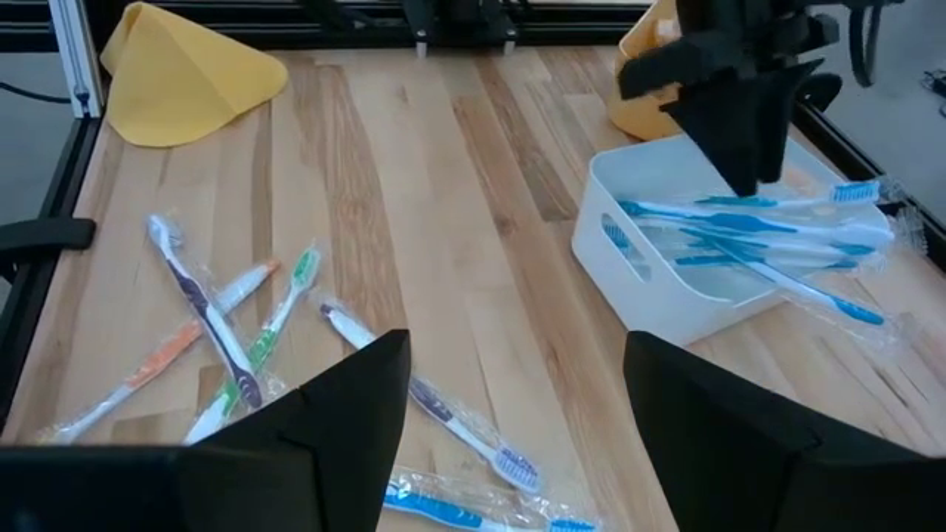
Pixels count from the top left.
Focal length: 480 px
1. How much farther forward along the gripper's pointing direction is the blue-white toothbrush at (405, 501) than the fingertips?
Options: 4 inches | 6 inches | 3 inches
4 inches
2. Should you shift left or right to be lined up with the blue-white toothbrush at (405, 501)?
Options: left | right
left
